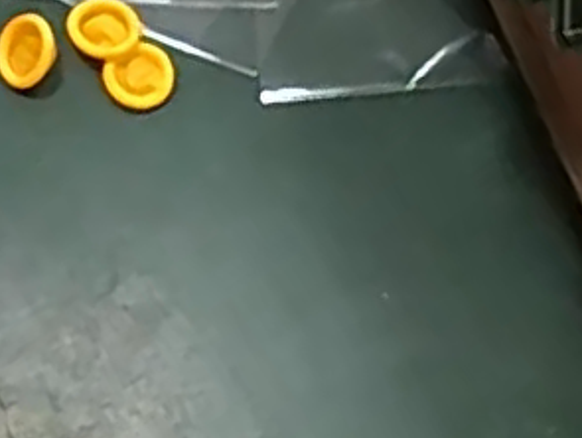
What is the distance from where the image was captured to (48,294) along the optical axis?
30.4 centimetres

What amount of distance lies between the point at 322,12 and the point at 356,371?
0.361 feet

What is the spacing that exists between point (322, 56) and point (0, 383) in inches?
5.13

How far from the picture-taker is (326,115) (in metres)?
0.326

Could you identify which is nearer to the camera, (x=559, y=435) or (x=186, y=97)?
(x=559, y=435)

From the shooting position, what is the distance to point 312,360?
29.8 centimetres

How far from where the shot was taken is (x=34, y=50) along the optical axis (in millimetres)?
320

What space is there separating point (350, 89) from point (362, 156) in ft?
0.071

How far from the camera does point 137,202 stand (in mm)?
315

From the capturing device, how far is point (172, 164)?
319 millimetres

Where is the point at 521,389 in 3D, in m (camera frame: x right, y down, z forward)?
(0.060, 0.044, 0.296)

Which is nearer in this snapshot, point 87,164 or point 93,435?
point 93,435

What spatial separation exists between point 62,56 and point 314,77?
73mm

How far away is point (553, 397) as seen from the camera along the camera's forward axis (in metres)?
0.295

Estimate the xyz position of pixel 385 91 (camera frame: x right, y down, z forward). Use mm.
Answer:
(27, -37, 327)

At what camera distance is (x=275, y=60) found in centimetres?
33.3

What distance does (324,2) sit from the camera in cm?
34.0

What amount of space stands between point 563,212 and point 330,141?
6.8cm

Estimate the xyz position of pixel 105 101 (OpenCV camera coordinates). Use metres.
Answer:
(-0.053, -0.034, 0.324)

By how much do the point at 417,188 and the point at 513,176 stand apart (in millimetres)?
27
